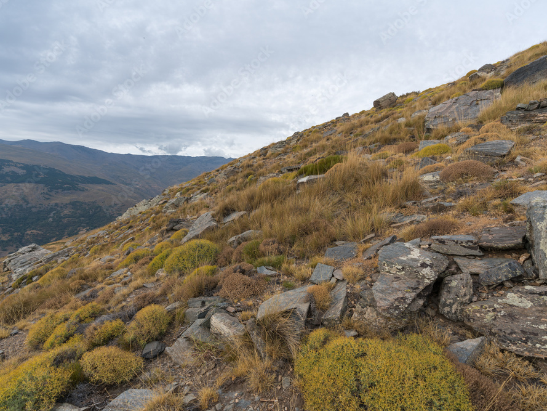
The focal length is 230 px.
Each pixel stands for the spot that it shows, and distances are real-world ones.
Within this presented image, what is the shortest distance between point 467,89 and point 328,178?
11.8m

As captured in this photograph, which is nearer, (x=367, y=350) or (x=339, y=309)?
(x=367, y=350)

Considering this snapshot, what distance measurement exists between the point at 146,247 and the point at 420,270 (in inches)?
393

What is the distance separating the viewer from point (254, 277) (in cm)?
422

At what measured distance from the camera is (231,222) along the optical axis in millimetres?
7535

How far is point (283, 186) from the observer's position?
8423 mm

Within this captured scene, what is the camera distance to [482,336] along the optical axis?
7.65 ft

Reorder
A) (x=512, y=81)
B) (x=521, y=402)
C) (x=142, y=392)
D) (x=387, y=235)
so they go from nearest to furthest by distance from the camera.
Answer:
(x=521, y=402)
(x=142, y=392)
(x=387, y=235)
(x=512, y=81)

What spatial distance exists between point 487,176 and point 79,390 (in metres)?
8.19

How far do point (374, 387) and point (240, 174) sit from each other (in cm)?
1627

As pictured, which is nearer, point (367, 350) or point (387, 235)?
point (367, 350)

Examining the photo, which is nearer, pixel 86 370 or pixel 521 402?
pixel 521 402

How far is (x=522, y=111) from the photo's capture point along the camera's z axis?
7779mm

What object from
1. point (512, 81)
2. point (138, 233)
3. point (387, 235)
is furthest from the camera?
point (138, 233)

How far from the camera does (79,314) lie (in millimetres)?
4461

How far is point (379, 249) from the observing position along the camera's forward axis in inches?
148

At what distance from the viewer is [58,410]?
2559 millimetres

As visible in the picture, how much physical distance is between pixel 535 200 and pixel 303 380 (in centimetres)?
347

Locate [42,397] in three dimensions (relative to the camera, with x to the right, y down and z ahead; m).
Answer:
(-2.69, 2.22, 2.62)

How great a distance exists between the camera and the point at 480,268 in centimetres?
277

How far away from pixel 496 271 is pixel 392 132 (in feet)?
35.7

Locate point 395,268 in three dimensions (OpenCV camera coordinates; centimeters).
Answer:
(162, 85, 302)

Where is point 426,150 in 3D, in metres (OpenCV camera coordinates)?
(5.17, -1.86, 7.68)
